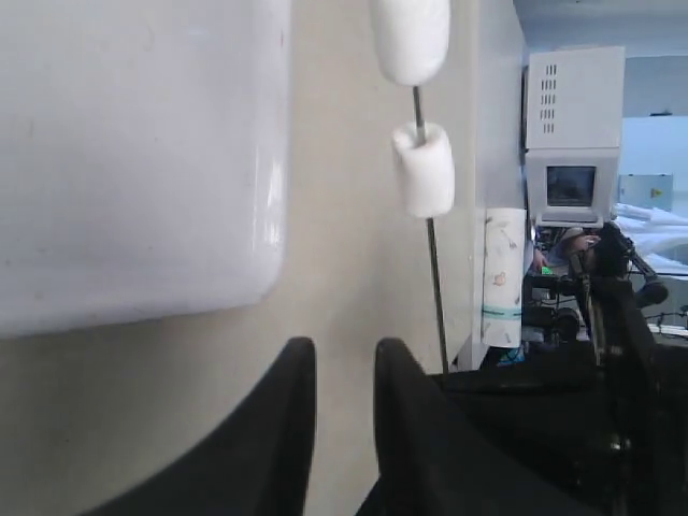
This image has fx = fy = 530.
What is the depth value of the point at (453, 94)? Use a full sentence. The point at (453, 94) lies at roughly 716 mm from the camera.
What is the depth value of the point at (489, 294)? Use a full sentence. The point at (489, 294) lies at roughly 937 mm from the camera.
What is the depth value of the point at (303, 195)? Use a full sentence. The point at (303, 195) lies at roughly 319 mm from the camera.
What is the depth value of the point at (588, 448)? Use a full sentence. The point at (588, 448) lies at roughly 212 mm from the camera.
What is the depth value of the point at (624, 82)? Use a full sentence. The point at (624, 82) lies at roughly 1418 mm from the camera.
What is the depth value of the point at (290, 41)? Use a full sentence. The point at (290, 41) lies at roughly 300 mm from the camera.
